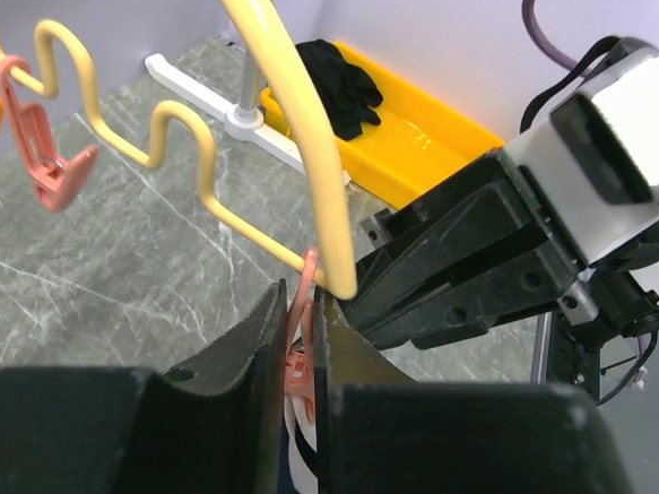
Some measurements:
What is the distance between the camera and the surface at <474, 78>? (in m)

0.746 meters, roughly.

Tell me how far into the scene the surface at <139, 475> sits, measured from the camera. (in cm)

About 3.0 centimeters from the camera.

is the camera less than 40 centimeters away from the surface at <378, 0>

no

